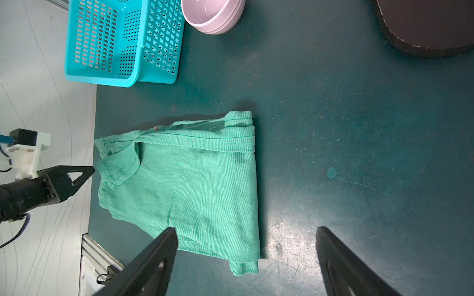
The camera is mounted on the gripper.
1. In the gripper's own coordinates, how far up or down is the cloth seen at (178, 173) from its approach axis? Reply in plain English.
For the arm to point straight at the cloth seen at (178, 173), its up/down shift in the gripper frame is 11.6 centimeters down.
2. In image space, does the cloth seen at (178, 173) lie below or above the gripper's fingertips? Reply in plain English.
The cloth seen at (178, 173) appears above the gripper's fingertips in the image.
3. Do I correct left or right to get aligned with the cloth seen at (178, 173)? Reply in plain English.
From the hand's current position, the cloth seen at (178, 173) is to the left.
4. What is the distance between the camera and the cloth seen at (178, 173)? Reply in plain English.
From the viewpoint of this photo, the cloth seen at (178, 173) is 34.9 centimeters away.
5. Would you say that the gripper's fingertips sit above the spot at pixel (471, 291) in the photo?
Yes.
